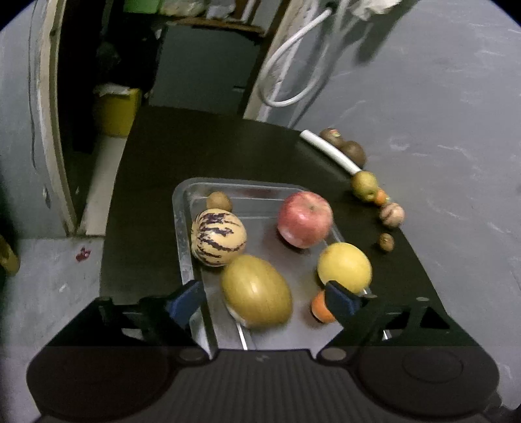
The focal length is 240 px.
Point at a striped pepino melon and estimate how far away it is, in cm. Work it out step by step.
Pixel: (218, 231)
Edge pixels: (218, 209), (218, 266)
Span in the image = 266 − 209 = 57 px
Real span ≈ 5.0 cm
Depth = focal length × real span ÷ span in the image = 240 × 5.0 ÷ 57 = 21.1 cm
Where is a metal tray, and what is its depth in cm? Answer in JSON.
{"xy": [257, 201], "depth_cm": 31.4}
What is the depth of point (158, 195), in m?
0.26
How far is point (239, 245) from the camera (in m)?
0.21
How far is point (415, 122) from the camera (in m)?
0.38
